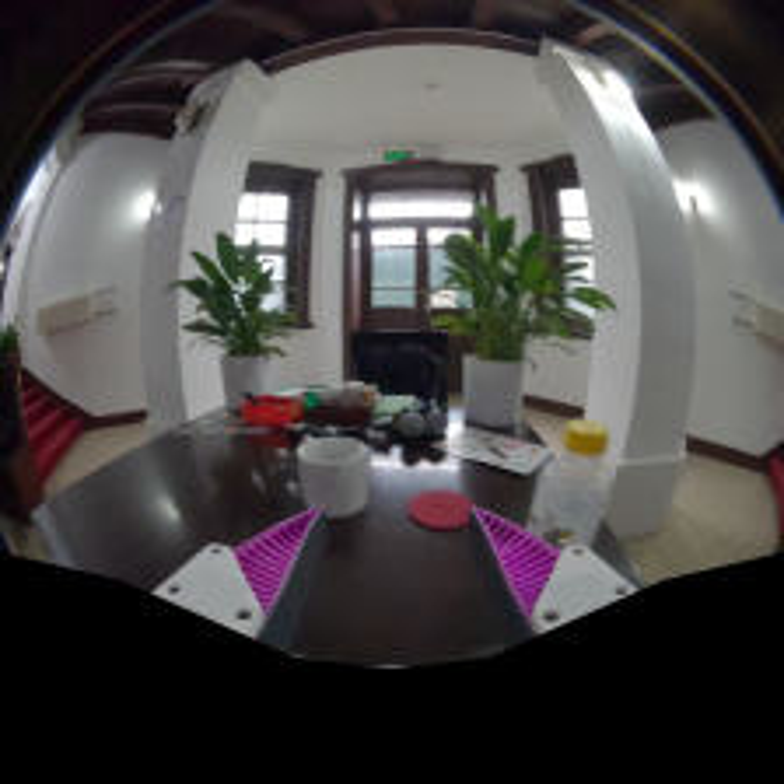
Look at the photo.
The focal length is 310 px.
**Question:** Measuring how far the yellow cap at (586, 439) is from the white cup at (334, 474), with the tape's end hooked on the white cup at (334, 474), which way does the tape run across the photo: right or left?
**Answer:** Right

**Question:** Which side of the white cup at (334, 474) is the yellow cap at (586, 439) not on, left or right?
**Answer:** Left

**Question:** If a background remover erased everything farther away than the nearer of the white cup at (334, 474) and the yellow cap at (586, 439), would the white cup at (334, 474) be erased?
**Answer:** Yes

